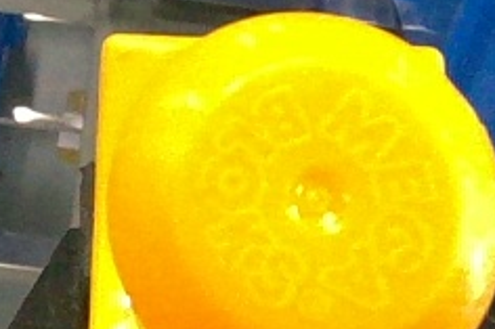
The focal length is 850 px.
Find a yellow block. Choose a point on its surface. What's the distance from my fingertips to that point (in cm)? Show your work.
Where the fingertips would meet: at (226, 263), depth ≈ 10.0 cm
Yellow block: at (294, 221), depth ≈ 6.5 cm
Forward = object depth - fingertip depth = 6.5 - 10.0 = -3.5 cm
Right of the fingertips ≈ 0.2 cm
Down from the fingertips ≈ -1.1 cm
Total distance = √(forward² + right² + down²) = √((-3.5)² + 0.2² + (-1.1)²) = 3.7 cm
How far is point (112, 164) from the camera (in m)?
0.071
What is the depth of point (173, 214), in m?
0.066
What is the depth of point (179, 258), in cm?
6.6
